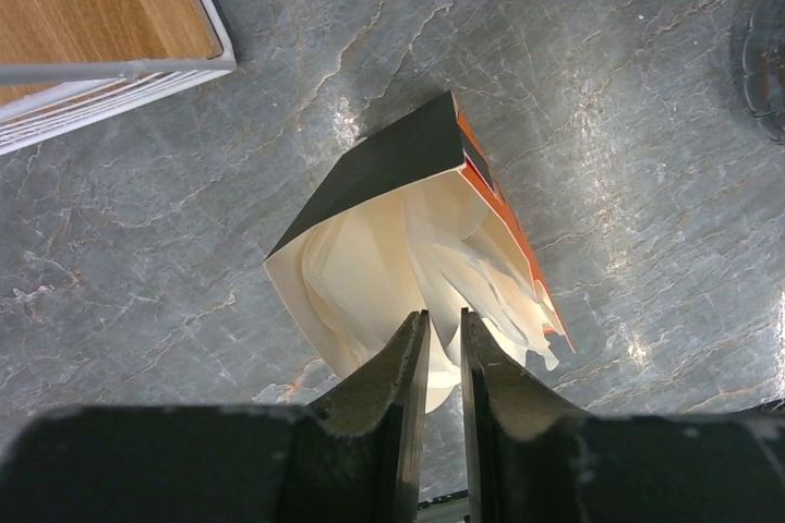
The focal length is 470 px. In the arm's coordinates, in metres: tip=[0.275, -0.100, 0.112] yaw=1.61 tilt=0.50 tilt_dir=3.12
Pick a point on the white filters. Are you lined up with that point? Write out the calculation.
White filters: at (377, 267)
Spot straight below the gripper: (443, 319)
Gap right in the image: about -0.019 m
Gap up in the image: about 0.021 m
Image right, in the arm's axes = (cos(yaw), sin(yaw)) = (cos(1.61), sin(1.61)) = (-0.039, 0.999)
Image up, in the arm's axes = (-sin(yaw), cos(yaw)) = (-0.999, -0.039)
Move = gap right * image right + gap up * image up = -0.019 * (-0.039, 0.999) + 0.021 * (-0.999, -0.039) = (-0.020, -0.020) m
Goal = tip + move = (0.275, -0.100) + (-0.020, -0.020) = (0.255, -0.120) m
Distance to move = sqrt((-0.020)^2 + (-0.020)^2) = 0.028 m
Lined up (within 0.02 m)? 0.028 >= 0.02, so no
